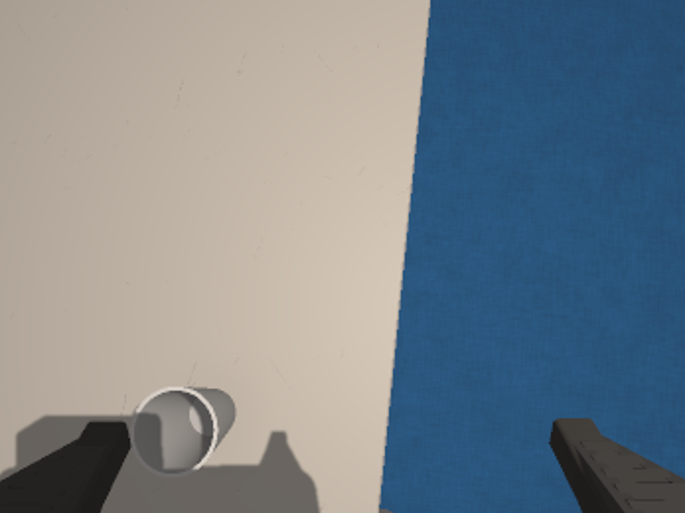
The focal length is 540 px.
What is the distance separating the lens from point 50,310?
1.750ft

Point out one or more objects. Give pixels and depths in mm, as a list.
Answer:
- cup [180,429]: 484 mm

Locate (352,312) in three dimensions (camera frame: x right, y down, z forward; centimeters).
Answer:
(1.0, 5.5, 53.0)

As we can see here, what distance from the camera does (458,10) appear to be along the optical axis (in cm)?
131.7

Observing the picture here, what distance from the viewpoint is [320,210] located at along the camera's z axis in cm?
54.7

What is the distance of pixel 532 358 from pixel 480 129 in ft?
1.741

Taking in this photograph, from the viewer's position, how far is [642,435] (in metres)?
1.152

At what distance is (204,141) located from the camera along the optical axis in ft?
1.838

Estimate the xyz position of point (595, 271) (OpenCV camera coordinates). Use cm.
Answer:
(56.0, 3.3, 121.0)

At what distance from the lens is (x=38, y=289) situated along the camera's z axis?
0.537m

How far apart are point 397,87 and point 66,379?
17.28 inches

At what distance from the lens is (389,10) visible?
22.90 inches

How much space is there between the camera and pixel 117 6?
1.924 ft
